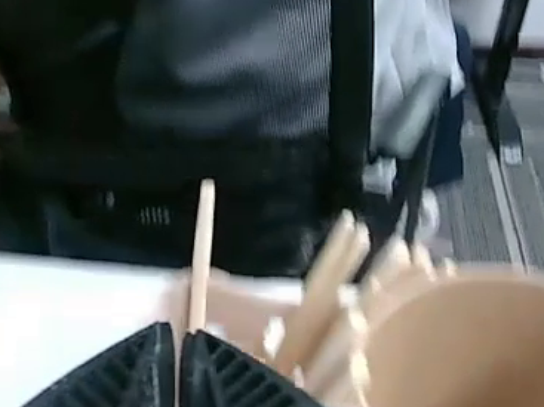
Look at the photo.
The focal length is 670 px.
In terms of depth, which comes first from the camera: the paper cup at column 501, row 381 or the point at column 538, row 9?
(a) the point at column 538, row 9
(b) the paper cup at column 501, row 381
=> b
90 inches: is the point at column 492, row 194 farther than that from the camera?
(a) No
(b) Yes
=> a
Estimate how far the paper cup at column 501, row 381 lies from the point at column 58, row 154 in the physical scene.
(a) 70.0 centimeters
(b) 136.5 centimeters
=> a
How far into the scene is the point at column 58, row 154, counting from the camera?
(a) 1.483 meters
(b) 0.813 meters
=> b
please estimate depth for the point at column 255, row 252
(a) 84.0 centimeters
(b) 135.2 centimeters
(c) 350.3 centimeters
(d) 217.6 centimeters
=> a
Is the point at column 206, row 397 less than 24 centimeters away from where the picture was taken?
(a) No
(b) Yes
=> b
